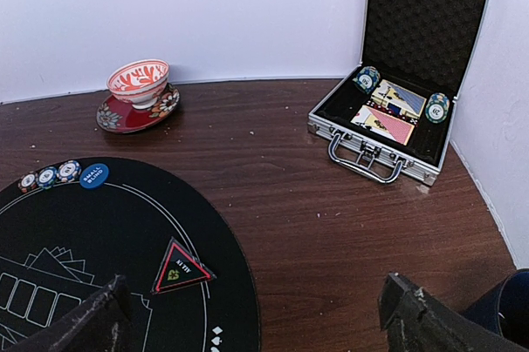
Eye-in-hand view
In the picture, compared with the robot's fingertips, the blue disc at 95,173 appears higher.
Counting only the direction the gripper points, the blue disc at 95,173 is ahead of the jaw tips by 27.4 centimeters.
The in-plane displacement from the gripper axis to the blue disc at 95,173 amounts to 23.4 centimeters to the left and 11.4 centimeters down.
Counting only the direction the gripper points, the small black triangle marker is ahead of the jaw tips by 14.0 centimeters.
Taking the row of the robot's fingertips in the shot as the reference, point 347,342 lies below it.
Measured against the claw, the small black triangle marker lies left.
